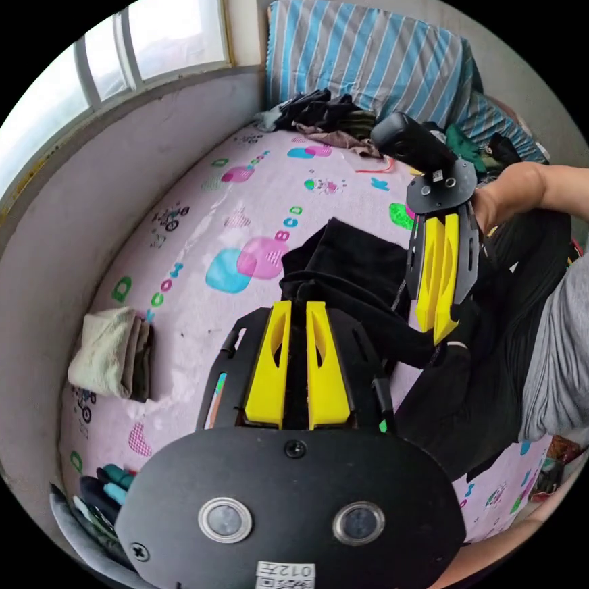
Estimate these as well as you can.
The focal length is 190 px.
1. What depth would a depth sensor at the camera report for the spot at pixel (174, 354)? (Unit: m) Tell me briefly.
Approximately 0.451m.
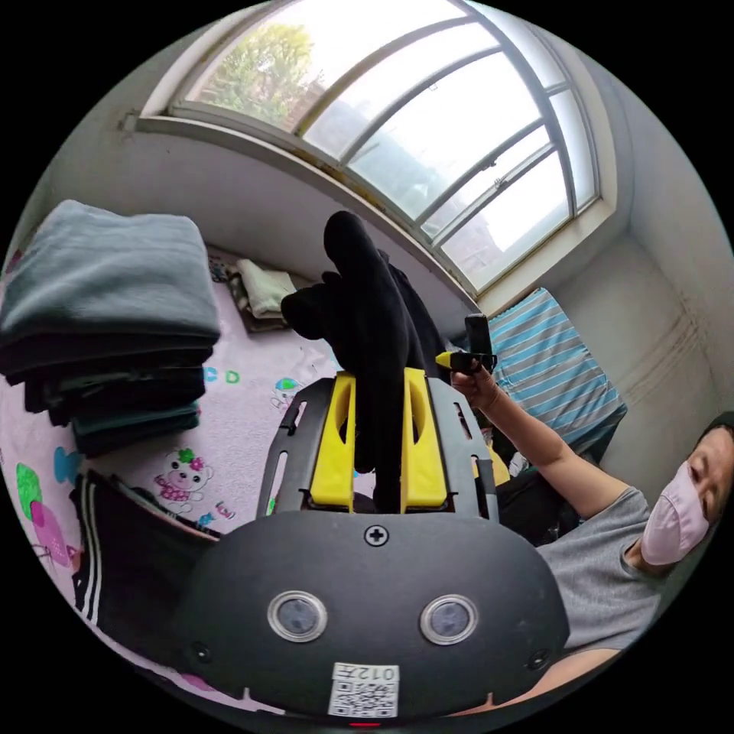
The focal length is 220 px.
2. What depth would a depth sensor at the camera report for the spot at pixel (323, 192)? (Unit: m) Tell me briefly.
Approximately 0.693m.
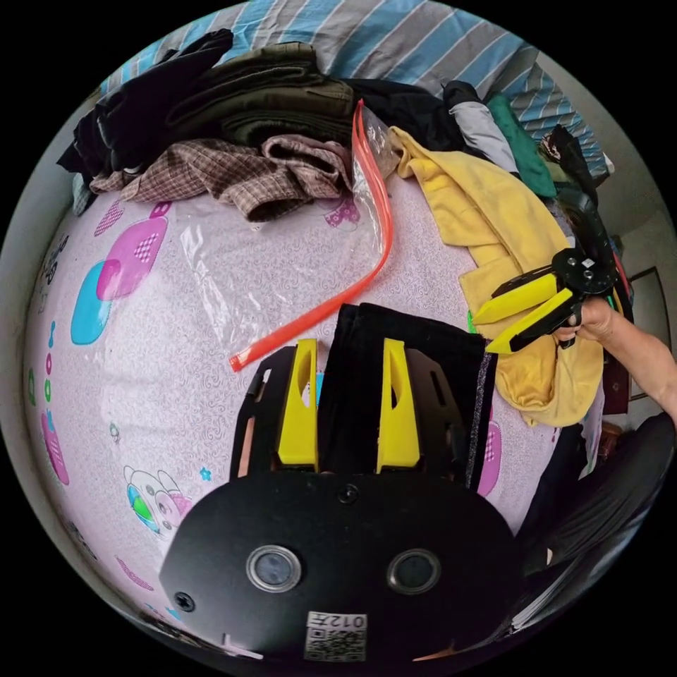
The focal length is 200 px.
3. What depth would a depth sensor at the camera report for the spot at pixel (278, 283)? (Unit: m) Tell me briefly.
Approximately 0.217m.
